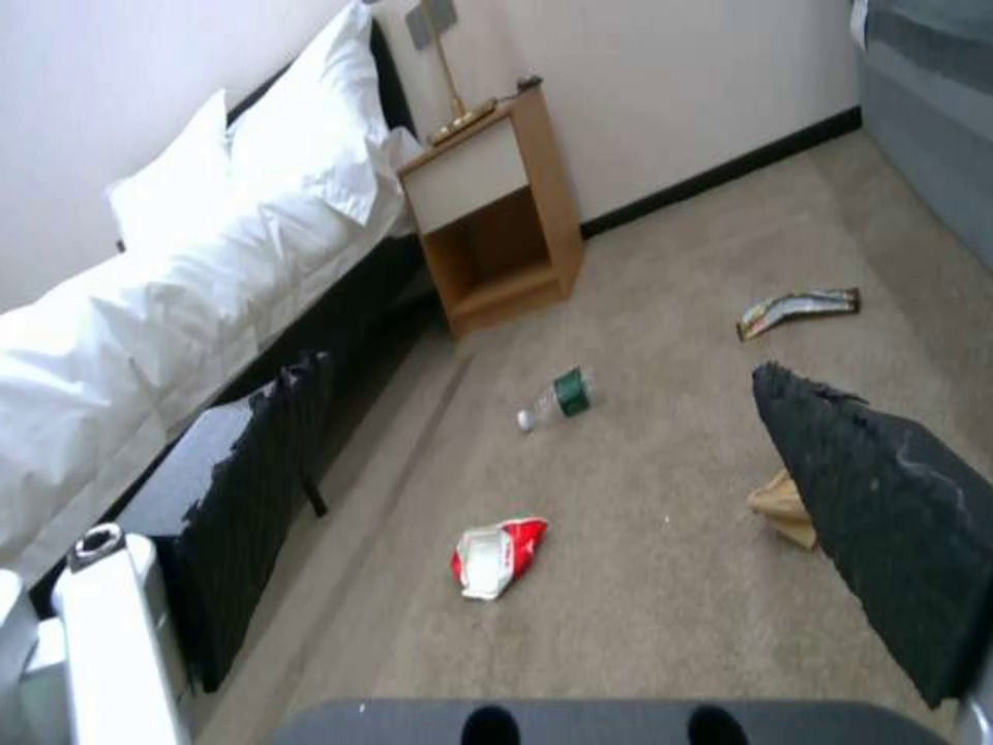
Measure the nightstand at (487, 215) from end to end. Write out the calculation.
Physical size ≈ 49.1 cm
Opposite edges: (420, 236), (568, 190)
Size in pixels = √((568 - 420)² + (236 - 190)²) = 155 px
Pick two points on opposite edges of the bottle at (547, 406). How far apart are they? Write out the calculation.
Physical size ≈ 16.9 cm
Opposite edges: (518, 423), (593, 381)
Size in pixels = √((593 - 518)² + (423 - 381)²) = 86 px
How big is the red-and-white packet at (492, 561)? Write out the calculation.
Physical size ≈ 14.1 cm
Opposite edges: (452, 571), (534, 551)
Size in pixels = √((534 - 452)² + (571 - 551)²) = 84 px
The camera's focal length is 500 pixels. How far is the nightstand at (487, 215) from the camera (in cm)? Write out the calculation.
Distance from the camera = focal length · physical size / size in pixels = 500 · 49.1 / 155 = 158.4 cm
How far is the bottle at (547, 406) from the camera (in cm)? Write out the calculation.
Distance from the camera = focal length · physical size / size in pixels = 500 · 16.9 / 86 = 98.3 cm
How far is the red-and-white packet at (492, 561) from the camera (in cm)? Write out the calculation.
Distance from the camera = focal length · physical size / size in pixels = 500 · 14.1 / 84 = 83.9 cm
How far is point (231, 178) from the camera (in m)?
1.901
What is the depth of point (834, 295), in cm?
90.0
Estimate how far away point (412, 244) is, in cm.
172.9
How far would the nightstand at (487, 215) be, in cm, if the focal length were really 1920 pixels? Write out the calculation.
Distance from the camera = focal length · physical size / size in pixels = 1920 · 49.1 / 155 = 608.2 cm
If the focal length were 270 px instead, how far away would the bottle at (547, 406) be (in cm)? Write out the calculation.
Distance from the camera = focal length · physical size / size in pixels = 270 · 16.9 / 86 = 53.1 cm
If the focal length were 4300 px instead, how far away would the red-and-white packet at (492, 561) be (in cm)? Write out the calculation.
Distance from the camera = focal length · physical size / size in pixels = 4300 · 14.1 / 84 = 721.8 cm
